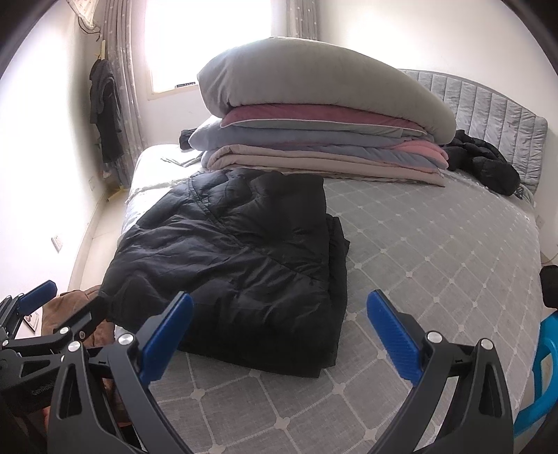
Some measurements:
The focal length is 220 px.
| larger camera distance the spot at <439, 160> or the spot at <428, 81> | spot at <428, 81> |
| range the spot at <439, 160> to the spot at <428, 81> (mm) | 1406 |
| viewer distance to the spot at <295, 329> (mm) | 165 |
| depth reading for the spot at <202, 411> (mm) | 154 |
